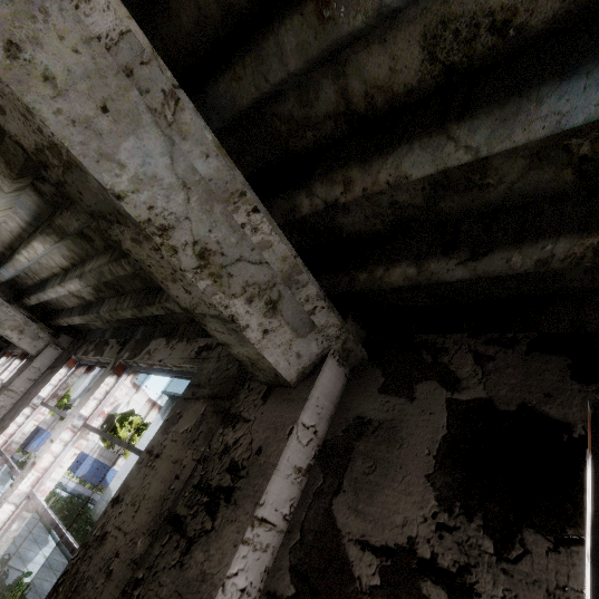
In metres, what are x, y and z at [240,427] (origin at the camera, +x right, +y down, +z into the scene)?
(-0.33, 0.70, 1.89)

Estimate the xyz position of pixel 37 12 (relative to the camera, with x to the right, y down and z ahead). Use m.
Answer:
(-0.79, -0.86, 1.07)

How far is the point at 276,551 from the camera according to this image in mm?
1538

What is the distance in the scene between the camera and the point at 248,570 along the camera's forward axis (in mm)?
1415

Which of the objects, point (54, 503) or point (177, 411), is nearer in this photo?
point (177, 411)

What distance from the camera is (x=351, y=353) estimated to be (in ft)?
6.64

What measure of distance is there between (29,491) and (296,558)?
344cm

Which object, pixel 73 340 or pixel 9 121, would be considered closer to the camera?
pixel 9 121

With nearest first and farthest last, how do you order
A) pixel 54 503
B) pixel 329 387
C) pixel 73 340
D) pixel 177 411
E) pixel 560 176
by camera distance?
pixel 560 176
pixel 329 387
pixel 177 411
pixel 73 340
pixel 54 503

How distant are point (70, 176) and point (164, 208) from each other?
0.34 m

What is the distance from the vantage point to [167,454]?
8.00 feet

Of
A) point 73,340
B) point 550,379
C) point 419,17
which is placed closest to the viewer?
point 419,17

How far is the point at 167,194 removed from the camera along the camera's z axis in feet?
4.46

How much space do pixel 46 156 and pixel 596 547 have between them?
2.27m

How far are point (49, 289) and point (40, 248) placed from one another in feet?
3.94

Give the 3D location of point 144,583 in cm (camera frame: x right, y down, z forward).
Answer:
(-70, 128, 149)

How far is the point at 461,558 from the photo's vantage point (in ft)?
3.99

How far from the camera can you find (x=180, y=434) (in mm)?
2528

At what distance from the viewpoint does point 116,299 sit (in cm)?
404

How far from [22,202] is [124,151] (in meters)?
2.88

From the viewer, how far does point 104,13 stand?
1134 millimetres

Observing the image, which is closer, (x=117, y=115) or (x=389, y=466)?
(x=117, y=115)

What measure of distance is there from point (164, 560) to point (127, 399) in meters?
81.4
